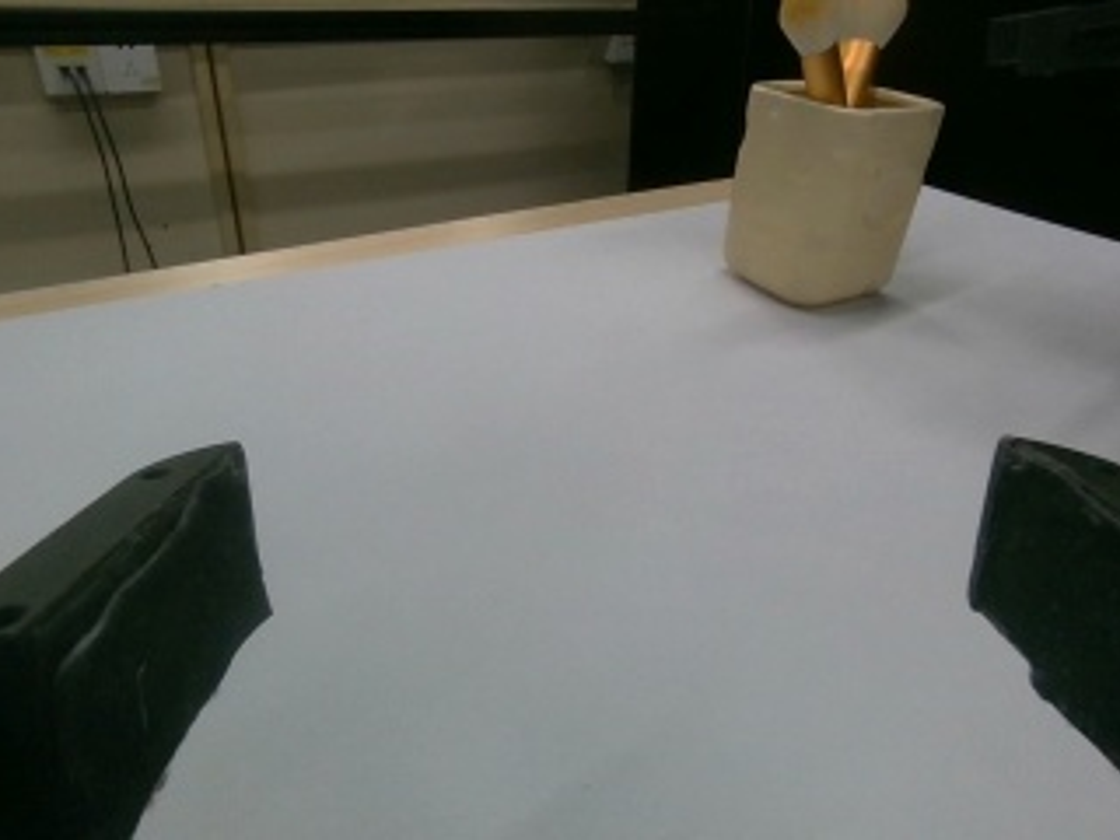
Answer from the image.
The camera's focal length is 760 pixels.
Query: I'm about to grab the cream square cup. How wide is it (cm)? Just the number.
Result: 9.6
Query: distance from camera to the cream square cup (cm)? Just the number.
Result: 38.3
